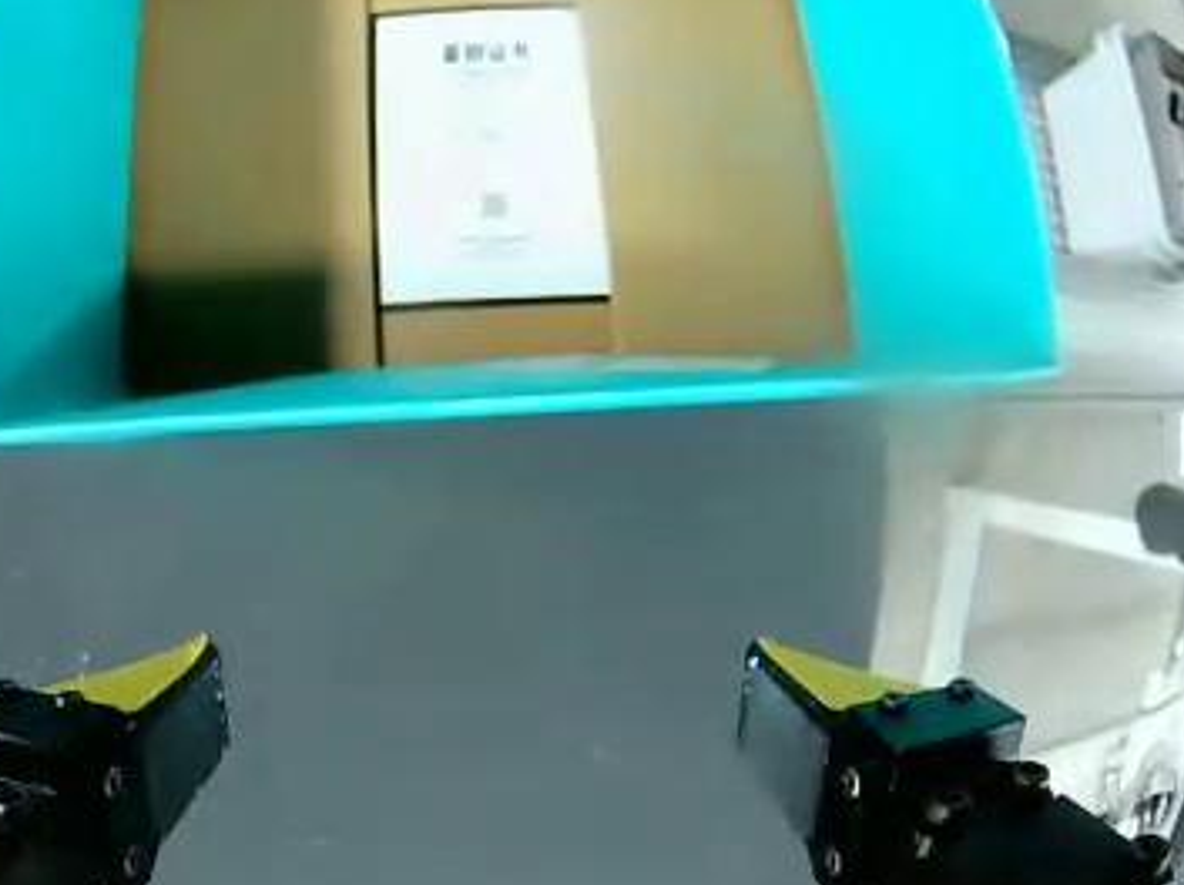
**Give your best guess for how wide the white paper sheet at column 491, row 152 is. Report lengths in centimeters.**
Probably around 11.4 cm.

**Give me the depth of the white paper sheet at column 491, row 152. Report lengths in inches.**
Somewhere near 13.6 in.

